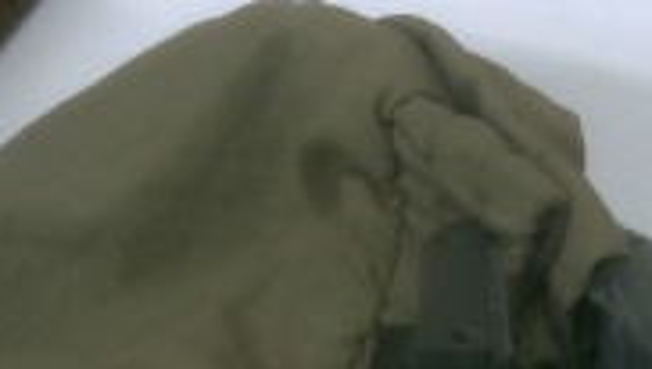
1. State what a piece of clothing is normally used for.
It is worn to cover the body and keep it warm.
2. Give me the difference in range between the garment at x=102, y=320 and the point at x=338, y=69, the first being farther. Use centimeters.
3.5 cm
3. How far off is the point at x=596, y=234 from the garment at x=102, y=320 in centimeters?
12.5 cm
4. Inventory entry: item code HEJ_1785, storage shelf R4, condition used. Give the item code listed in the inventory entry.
HEJ_1785
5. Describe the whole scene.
A crumpled olive-green piece of fabric, possibly a garment, fills most of the blurry view. It has folds and a gathered seam toward the right, with darker grey-green parts at the lower right. The background is plain and whitish, with a small dark brown patch in the top left corner.
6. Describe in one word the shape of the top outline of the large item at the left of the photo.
Rounded
